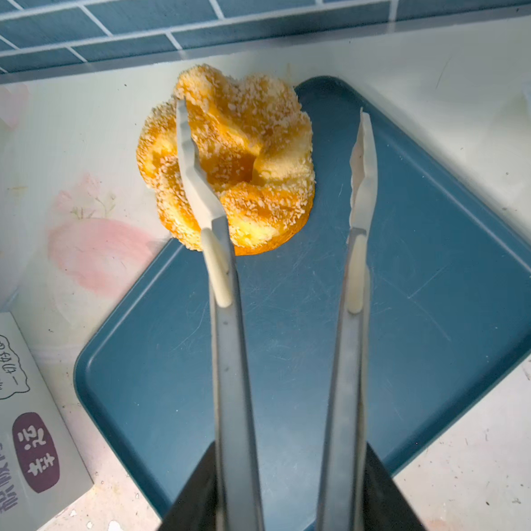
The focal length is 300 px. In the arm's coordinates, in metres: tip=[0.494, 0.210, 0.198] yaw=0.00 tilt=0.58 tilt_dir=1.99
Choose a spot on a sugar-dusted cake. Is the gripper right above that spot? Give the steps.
Sugar-dusted cake: at (234, 158)
Where the gripper would land: (281, 456)
Error right in the image ≈ -0.053 m
Error up in the image ≈ 0.130 m
Image right, in the arm's axes = (cos(yaw), sin(yaw)) = (cos(0.00), sin(0.00)) = (1.000, 0.000)
Image up, in the arm's axes = (-sin(yaw), cos(yaw)) = (0.000, 1.000)
Move = error right × image right + error up × image up = -0.053 × (1.000, 0.000) + 0.130 × (0.000, 1.000) = (-0.053, 0.130) m
Target = tip + move = (0.494, 0.210) + (-0.053, 0.130) = (0.441, 0.340) m
Length of the move = √((-0.053)² + 0.130²) = 0.140 m
Lined up (within 0.02 m)? 0.140 ≥ 0.02, so no
